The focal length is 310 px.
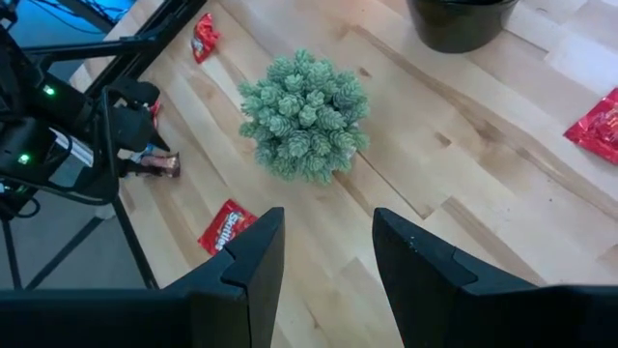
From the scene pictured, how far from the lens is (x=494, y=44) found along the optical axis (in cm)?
37.5

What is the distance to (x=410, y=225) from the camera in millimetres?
89

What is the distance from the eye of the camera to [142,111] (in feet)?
1.41

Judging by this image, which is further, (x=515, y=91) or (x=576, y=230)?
(x=515, y=91)

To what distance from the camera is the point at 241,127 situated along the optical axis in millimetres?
357

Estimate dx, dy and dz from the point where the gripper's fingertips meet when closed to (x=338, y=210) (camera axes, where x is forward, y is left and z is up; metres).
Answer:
(0.293, -0.029, -0.030)

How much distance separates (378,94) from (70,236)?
2134mm

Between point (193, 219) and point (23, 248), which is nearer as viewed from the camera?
point (193, 219)

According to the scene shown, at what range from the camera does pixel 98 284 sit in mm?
1662

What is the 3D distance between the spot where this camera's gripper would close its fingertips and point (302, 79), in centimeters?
23.8

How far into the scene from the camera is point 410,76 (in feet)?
1.34

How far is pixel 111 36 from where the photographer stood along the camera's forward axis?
2.320 ft

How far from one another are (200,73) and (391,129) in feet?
1.19

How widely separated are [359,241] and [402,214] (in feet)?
0.20

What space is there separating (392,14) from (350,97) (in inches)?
8.05

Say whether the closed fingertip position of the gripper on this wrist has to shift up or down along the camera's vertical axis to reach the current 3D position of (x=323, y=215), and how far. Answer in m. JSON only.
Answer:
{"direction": "down", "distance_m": 0.037}

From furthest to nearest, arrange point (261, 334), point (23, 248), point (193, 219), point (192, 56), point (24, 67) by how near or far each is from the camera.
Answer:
point (23, 248) > point (192, 56) > point (193, 219) > point (24, 67) > point (261, 334)

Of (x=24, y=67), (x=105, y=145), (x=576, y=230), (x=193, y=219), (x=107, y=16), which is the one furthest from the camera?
(x=107, y=16)

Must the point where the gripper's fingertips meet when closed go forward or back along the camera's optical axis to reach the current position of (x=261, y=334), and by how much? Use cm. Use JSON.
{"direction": "back", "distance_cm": 3.6}

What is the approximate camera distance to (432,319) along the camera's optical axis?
2.67 inches

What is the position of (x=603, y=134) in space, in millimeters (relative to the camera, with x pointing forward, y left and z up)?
(308, -293, 36)

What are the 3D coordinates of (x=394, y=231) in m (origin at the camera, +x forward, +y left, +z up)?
(0.085, -0.023, -0.016)

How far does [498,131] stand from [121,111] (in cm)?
47.3

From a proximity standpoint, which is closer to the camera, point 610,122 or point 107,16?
point 610,122

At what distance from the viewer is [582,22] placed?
34.4 cm

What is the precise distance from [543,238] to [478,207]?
0.210ft

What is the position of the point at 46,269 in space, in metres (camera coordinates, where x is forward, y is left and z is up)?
(1.867, 1.567, -0.585)
